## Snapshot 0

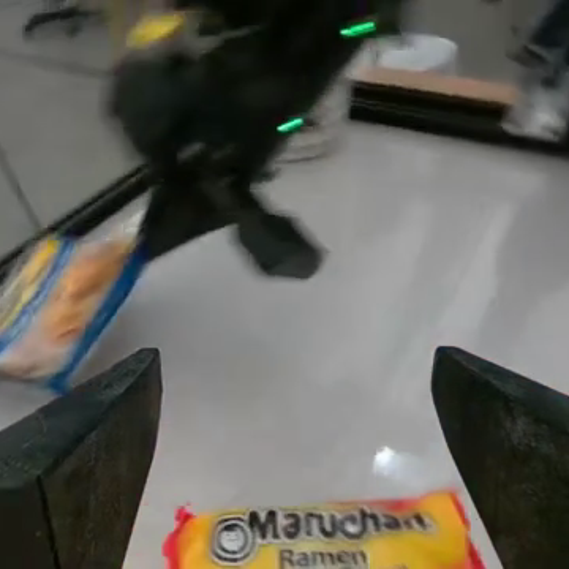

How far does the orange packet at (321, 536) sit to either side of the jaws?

It's 19 millimeters to the right.

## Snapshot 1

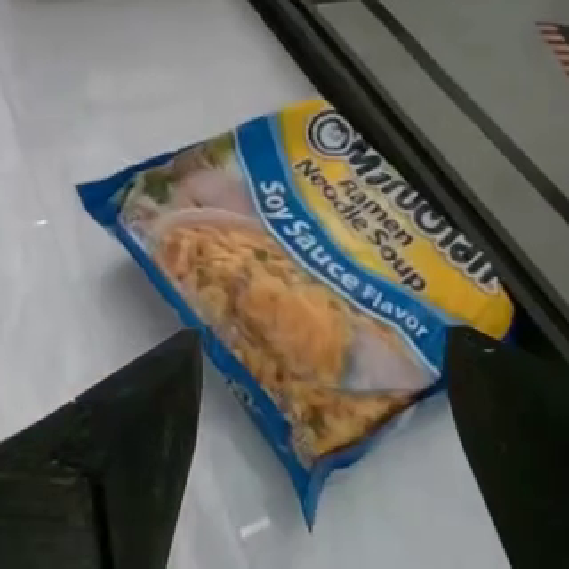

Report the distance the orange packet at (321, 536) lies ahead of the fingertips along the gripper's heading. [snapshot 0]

73 millimeters.

